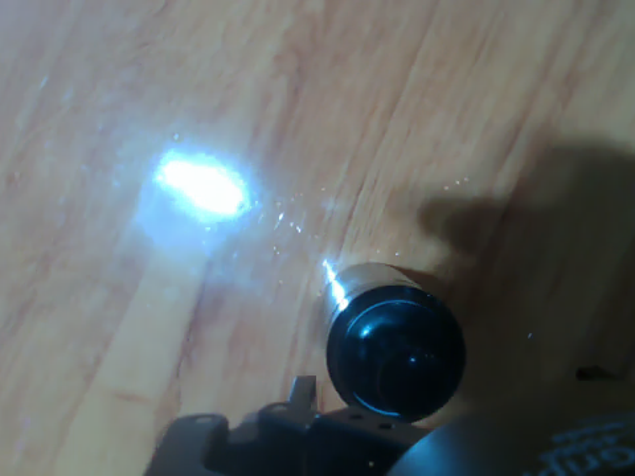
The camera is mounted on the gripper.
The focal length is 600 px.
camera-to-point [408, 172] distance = 38 cm
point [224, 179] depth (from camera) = 38 cm
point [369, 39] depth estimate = 37 cm
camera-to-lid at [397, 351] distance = 23 cm
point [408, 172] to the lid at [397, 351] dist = 17 cm
